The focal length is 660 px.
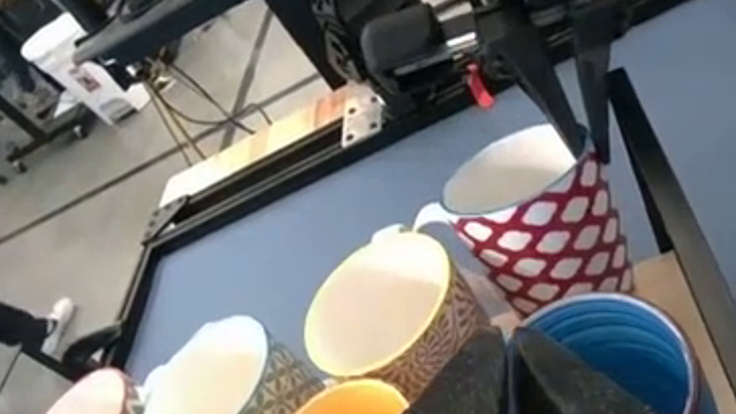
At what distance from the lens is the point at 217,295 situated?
698 mm

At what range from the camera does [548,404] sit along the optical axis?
0.07 metres

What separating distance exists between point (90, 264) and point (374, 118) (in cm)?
261.8

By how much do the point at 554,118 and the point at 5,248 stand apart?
13.022ft

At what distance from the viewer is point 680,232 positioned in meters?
0.22

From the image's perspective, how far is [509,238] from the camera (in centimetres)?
32.8

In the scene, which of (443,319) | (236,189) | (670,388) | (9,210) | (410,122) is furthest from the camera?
(9,210)

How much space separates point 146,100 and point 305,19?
3339mm

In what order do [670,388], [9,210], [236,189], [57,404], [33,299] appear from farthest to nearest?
[9,210] → [33,299] → [236,189] → [57,404] → [670,388]

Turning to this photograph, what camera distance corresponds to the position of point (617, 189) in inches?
19.15

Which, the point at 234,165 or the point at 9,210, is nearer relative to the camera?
the point at 234,165

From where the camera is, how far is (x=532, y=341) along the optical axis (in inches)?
3.75

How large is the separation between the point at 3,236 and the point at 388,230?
3.87 m

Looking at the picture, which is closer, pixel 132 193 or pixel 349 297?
pixel 349 297

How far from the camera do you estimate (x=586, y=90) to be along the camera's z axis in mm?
329

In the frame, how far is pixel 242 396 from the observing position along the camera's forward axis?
337 millimetres

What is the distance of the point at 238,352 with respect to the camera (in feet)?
1.19

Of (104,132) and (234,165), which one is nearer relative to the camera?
(234,165)

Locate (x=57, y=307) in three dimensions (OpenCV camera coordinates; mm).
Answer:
(-1297, 429, 2921)

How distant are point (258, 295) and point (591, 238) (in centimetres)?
40.2

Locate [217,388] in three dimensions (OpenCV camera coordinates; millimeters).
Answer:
(-77, 95, 351)

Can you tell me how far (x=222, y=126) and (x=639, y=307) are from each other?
3.13 metres

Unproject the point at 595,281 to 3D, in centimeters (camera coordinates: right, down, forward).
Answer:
(12.4, 4.0, 34.4)
